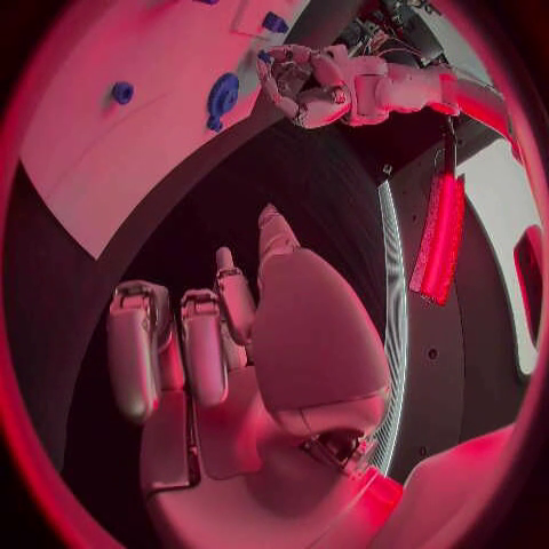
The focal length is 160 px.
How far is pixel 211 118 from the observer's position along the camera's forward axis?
19.0 cm

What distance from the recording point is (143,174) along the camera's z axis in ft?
0.463

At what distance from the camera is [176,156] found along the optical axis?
0.184 metres

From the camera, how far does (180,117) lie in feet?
0.448
